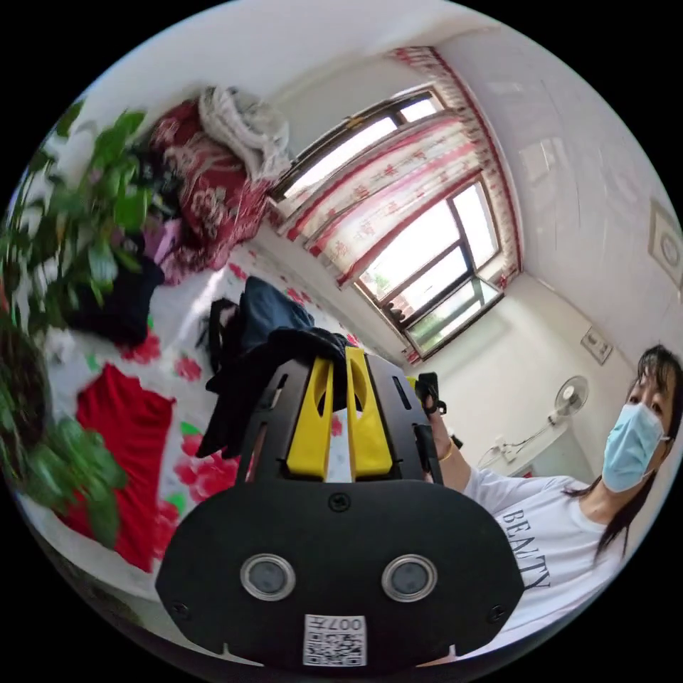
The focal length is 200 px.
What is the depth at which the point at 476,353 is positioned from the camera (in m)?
2.69

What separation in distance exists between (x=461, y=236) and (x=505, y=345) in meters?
1.73

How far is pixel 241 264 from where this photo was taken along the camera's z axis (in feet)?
4.05

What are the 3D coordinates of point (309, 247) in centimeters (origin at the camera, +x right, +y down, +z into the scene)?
(-33.8, -99.2, 183.6)

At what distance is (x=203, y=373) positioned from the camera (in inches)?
21.88

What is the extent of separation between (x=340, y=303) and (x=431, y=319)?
68.22 inches

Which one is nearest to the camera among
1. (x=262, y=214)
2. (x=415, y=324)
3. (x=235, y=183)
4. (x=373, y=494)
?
(x=373, y=494)

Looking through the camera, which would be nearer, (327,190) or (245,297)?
(245,297)

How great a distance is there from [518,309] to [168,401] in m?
3.93

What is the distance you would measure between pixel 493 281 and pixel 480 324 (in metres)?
0.82

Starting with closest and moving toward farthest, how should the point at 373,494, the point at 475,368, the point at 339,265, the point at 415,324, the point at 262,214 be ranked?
the point at 373,494 → the point at 262,214 → the point at 339,265 → the point at 475,368 → the point at 415,324

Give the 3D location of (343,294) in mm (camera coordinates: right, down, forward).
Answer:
(-6, -613, 2276)

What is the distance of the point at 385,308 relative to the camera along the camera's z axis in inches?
114.45

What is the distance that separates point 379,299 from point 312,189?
68.94 inches

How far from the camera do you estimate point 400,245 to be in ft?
7.55

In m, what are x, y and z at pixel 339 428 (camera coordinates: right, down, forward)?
(-0.023, 0.393, 0.926)

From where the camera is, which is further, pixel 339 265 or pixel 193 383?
pixel 339 265

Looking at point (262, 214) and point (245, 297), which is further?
point (262, 214)

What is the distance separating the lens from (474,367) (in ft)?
8.66

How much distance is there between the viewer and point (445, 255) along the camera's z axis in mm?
2518

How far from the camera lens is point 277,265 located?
1.80 m

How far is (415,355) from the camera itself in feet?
10.21

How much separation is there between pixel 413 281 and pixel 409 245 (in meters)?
0.56
